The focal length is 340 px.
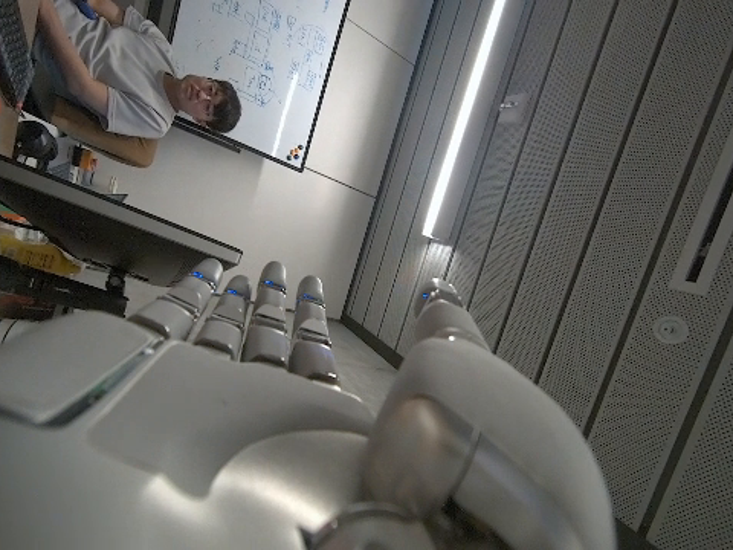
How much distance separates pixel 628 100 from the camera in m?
1.275

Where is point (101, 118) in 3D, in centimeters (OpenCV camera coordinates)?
(-99.2, -54.0, 119.1)

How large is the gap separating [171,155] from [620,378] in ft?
7.152

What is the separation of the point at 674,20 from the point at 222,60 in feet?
5.832

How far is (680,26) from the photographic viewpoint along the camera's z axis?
47.16 inches

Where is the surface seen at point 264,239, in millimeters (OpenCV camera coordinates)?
(-660, -212, 2127)

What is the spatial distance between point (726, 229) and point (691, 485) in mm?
631

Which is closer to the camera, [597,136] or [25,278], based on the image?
[25,278]

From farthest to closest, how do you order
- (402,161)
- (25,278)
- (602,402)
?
(402,161), (602,402), (25,278)

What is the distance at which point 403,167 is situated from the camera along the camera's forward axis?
227.4cm

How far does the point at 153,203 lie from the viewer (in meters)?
1.802

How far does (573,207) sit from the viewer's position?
134.3 centimetres

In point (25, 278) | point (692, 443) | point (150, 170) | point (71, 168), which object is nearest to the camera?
point (25, 278)

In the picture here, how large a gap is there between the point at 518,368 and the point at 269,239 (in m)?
1.545

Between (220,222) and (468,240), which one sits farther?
(220,222)

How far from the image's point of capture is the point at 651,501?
3.276 feet

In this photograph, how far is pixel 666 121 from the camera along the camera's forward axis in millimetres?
1173

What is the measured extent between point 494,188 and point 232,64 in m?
1.398

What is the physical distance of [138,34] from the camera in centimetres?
129.3

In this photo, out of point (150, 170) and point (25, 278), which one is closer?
point (25, 278)

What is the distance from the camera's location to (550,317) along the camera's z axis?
4.336 ft

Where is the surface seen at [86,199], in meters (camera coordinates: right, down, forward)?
(-0.399, -0.099, 0.450)

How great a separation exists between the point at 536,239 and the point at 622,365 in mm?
516
